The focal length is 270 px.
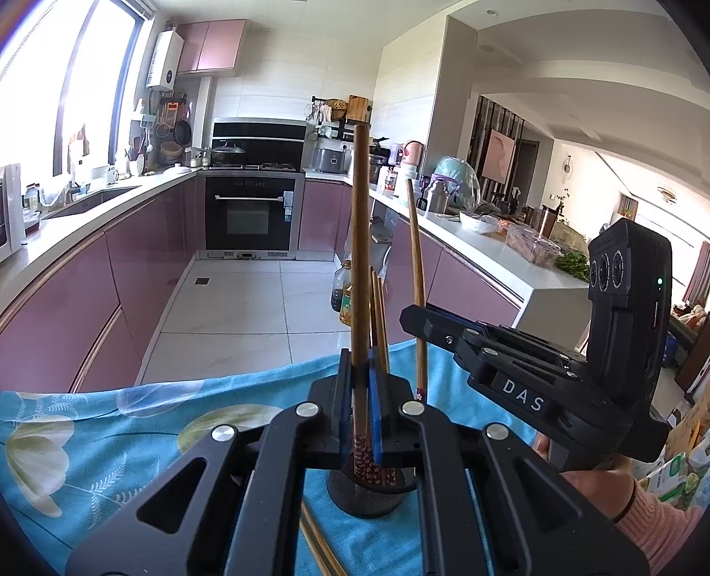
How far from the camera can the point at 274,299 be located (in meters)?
1.816

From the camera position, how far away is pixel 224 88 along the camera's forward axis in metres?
1.866

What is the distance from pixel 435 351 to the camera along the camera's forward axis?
1.460 feet

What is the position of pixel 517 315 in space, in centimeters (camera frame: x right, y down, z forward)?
(41.9, 7.6, 62.6)

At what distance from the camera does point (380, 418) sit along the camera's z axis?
75 mm

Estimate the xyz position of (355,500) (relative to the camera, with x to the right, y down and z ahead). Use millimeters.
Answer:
(-2, 182, 180)

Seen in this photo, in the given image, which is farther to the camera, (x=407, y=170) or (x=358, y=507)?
(x=407, y=170)

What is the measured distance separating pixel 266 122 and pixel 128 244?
1.832 m

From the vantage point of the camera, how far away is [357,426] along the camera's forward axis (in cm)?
11.2

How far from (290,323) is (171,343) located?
736mm

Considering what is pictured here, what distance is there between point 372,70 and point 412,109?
1102 mm

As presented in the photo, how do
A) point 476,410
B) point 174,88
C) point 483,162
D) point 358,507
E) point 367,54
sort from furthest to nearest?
1. point 483,162
2. point 367,54
3. point 174,88
4. point 476,410
5. point 358,507

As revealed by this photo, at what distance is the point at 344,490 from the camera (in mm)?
183

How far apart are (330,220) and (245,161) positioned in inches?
37.55

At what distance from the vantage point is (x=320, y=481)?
0.224 m

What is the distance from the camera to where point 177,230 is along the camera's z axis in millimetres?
1537

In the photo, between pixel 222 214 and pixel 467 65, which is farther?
pixel 222 214

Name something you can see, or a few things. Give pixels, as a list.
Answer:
- upright wooden chopstick [360, 247]
- blue flowered cloth [111, 434]
- black mesh holder [368, 498]
- pink sleeve [639, 519]
